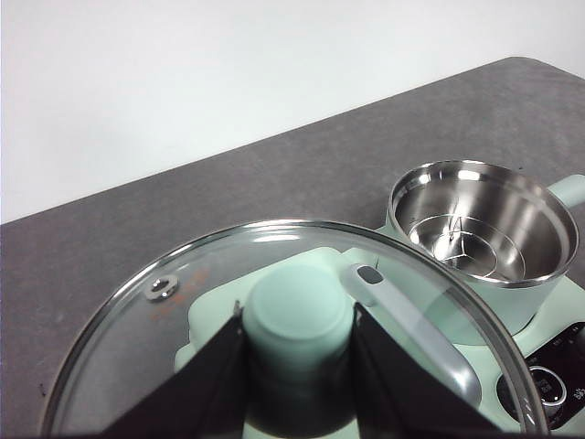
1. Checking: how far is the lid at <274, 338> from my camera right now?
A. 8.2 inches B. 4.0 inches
B
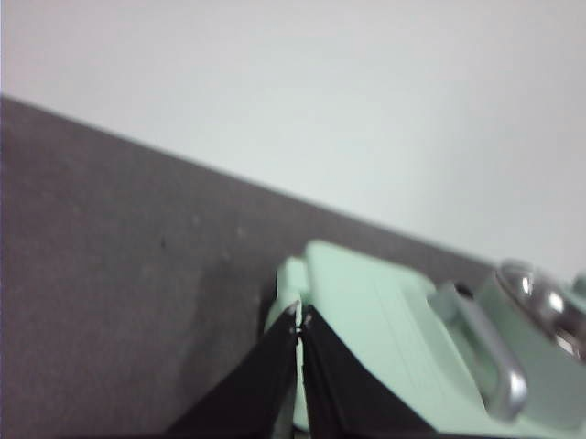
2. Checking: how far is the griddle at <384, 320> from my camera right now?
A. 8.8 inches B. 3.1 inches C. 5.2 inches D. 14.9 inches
D
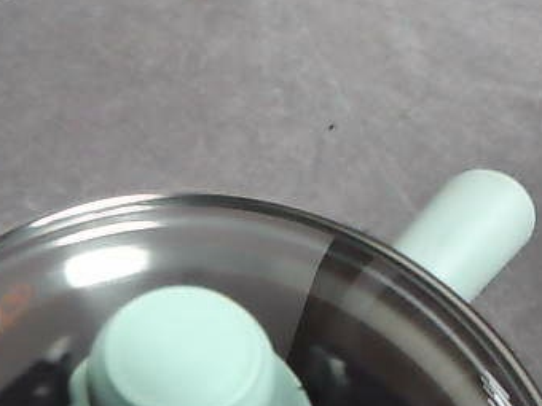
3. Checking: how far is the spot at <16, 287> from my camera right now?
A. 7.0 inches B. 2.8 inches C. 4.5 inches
A
